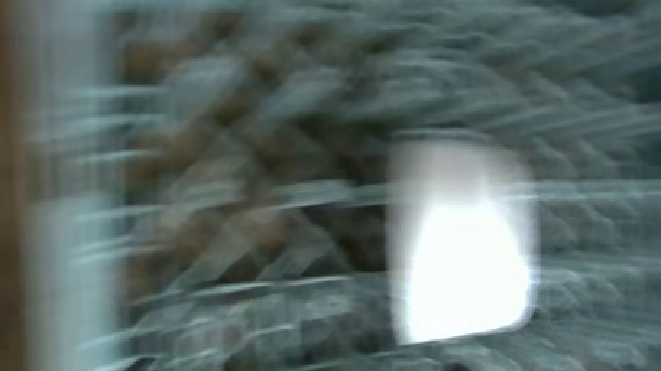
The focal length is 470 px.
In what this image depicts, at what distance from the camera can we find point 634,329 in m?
0.385

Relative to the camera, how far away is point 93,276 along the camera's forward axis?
0.247 m

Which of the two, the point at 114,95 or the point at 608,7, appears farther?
the point at 608,7

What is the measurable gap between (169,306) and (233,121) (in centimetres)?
11.5

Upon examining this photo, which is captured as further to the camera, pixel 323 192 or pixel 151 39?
pixel 323 192

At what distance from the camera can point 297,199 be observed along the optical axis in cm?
29.5

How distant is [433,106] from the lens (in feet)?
1.098

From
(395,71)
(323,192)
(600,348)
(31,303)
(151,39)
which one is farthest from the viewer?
(600,348)

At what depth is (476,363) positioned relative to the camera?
331 mm

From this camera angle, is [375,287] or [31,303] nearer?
[31,303]

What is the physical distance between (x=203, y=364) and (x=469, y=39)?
0.285 metres

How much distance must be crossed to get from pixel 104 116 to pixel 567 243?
340 mm

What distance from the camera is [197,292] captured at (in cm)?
26.6

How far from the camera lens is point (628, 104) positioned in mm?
399

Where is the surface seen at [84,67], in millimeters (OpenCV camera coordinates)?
(-136, -66, 253)

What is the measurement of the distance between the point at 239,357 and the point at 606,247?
0.301 meters

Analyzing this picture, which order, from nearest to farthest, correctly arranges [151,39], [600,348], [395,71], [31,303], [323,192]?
[31,303] → [151,39] → [323,192] → [395,71] → [600,348]

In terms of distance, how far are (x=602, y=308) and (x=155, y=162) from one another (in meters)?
0.350

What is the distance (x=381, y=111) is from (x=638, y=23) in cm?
23.1

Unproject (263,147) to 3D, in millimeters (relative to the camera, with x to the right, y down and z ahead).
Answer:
(-41, -23, 289)

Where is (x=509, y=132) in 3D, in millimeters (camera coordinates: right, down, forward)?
(131, -39, 359)

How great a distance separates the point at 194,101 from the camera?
0.897ft

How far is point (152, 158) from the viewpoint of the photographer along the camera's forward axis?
0.263 m
